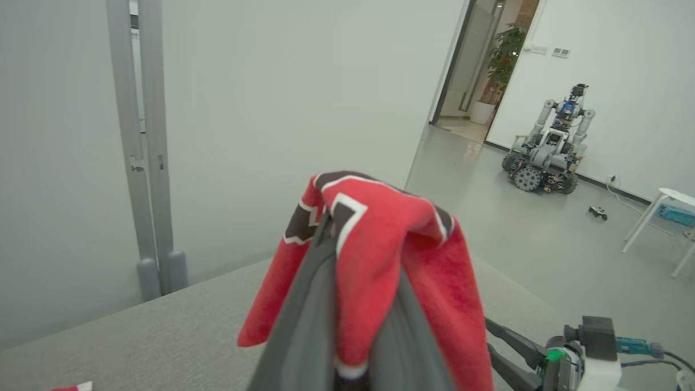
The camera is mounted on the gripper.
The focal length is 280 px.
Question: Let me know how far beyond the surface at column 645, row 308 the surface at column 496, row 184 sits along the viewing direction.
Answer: It's 1257 mm deeper.

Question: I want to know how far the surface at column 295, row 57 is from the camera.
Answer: The surface at column 295, row 57 sits about 676 mm away.

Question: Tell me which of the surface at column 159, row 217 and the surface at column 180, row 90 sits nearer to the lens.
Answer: The nearer one is the surface at column 180, row 90.

